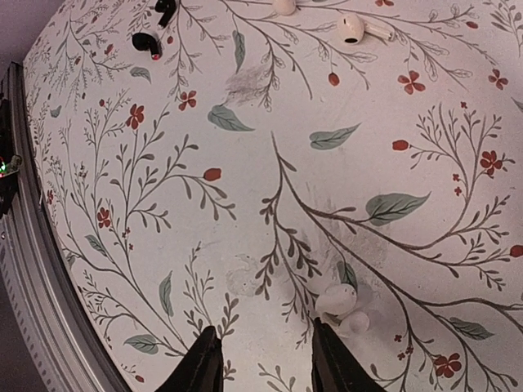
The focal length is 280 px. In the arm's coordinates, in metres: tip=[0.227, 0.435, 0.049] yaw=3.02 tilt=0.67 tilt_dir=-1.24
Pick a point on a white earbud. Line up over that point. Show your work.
White earbud: at (341, 304)
Going straight down, the gripper lands at: (292, 310)
Offset right in the image ≈ 0.025 m
Offset up in the image ≈ 0.006 m
Image right, in the arm's axes = (cos(yaw), sin(yaw)) = (cos(3.02), sin(3.02)) = (-0.993, 0.121)
Image up, in the arm's axes = (-sin(yaw), cos(yaw)) = (-0.121, -0.993)
Move = offset right × image right + offset up × image up = 0.025 × (-0.993, 0.121) + 0.006 × (-0.121, -0.993) = (-0.026, -0.003) m
Target = tip + move = (0.227, 0.435) + (-0.026, -0.003) = (0.201, 0.432) m
Distance to move = √((-0.026)² + (-0.003)²) = 0.026 m
Lined up to begin with (within 0.02 m)? 0.026 ≥ 0.02, so no
